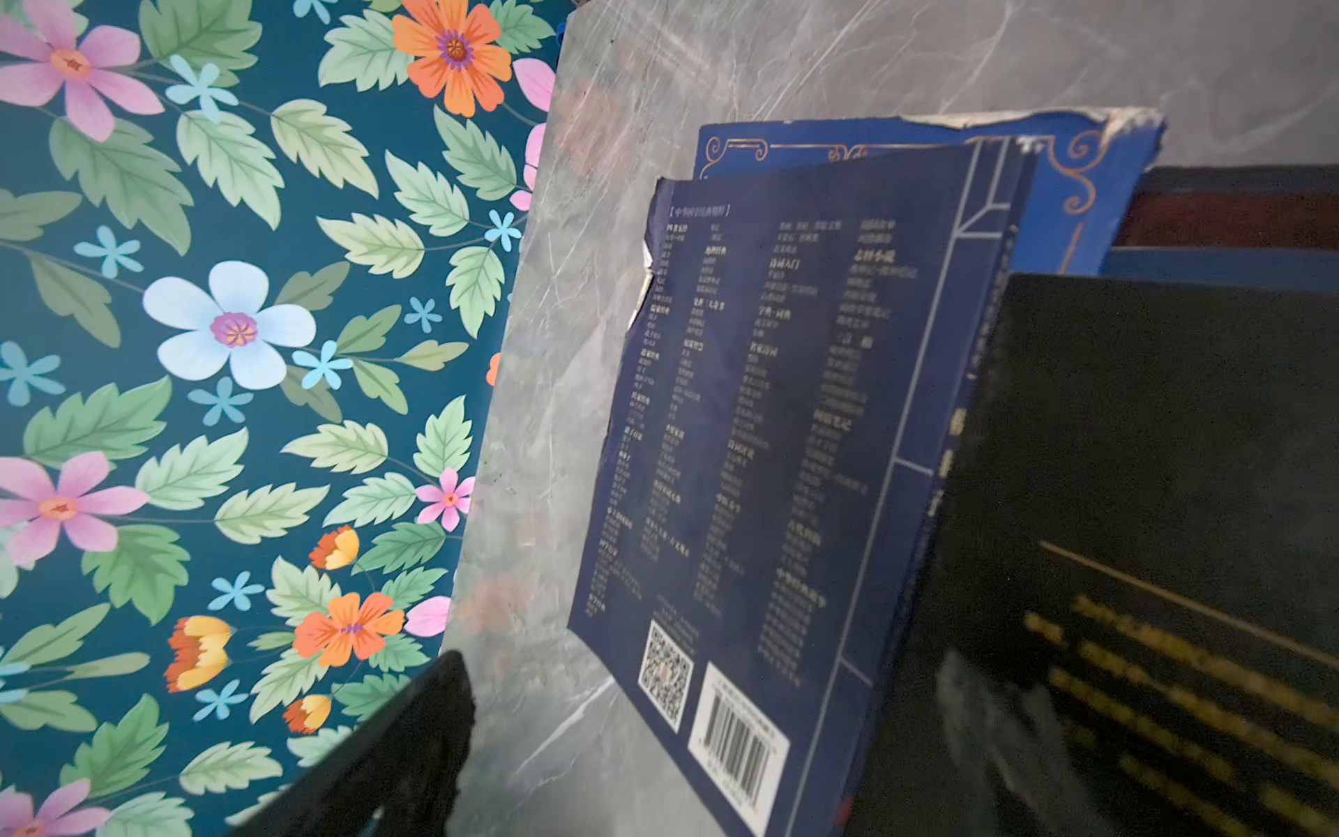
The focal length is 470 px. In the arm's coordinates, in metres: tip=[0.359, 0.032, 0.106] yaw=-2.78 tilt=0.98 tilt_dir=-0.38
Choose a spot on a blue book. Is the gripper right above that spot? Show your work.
Blue book: at (761, 434)
Spot straight below the gripper: (822, 628)
Error right in the picture ≈ -0.020 m
Error up in the picture ≈ 0.050 m
Picture right, in the arm's axes = (cos(yaw), sin(yaw)) = (cos(-2.78), sin(-2.78)) = (-0.935, -0.354)
Picture up, in the arm's axes = (-sin(yaw), cos(yaw)) = (0.354, -0.935)
Move = error right × picture right + error up × picture up = -0.020 × (-0.935, -0.354) + 0.050 × (0.354, -0.935) = (0.036, -0.040) m
Target = tip + move = (0.359, 0.032) + (0.036, -0.040) = (0.395, -0.008) m
Distance to move = √(0.036² + (-0.040)²) = 0.054 m
Lined up (within 0.02 m)? 0.054 ≥ 0.02, so no
